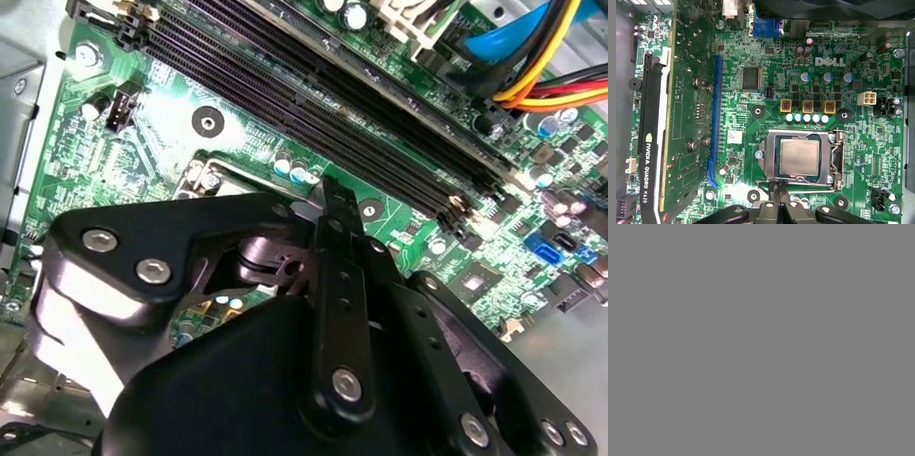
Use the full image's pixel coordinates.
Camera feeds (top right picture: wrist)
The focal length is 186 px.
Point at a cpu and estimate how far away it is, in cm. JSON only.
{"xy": [799, 157], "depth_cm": 15.7}
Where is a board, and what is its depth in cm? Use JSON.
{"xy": [770, 70], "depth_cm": 16.6}
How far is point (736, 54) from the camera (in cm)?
16.8
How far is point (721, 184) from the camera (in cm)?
16.5
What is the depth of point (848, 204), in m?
0.157
